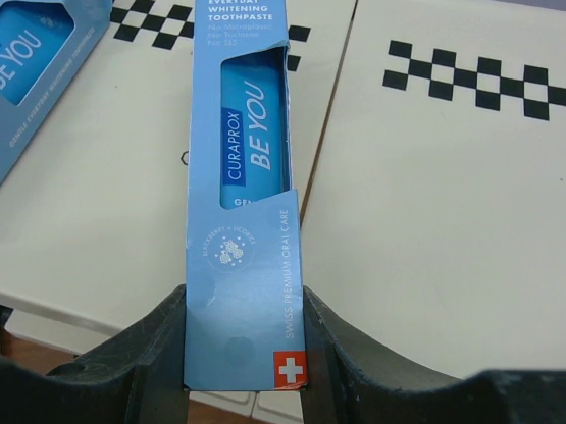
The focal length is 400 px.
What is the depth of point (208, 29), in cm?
15.6
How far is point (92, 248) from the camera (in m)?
0.17
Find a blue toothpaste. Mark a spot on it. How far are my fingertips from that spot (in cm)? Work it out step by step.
Where the fingertips would meet: at (245, 294), depth ≈ 14.9 cm
Blue toothpaste: at (253, 138), depth ≈ 14.6 cm
Ahead = object depth - fingertip depth = 14.6 - 14.9 = -0.3 cm
Right of the fingertips ≈ 0.3 cm
Down from the fingertips ≈ -5.7 cm
Distance = √(ahead² + right² + down²) = √((-0.3)² + 0.3² + (-5.7)²) = 5.7 cm
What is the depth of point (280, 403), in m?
0.33
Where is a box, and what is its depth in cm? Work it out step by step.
Position in the image: (244, 272)
Edges: (189, 192), (296, 192)
Size in the image = 296 - 189 = 107 px
True size ≈ 3.6 cm
Distance = focal length · true size / size in the image = 400 · 3.6 / 107 = 13.5 cm
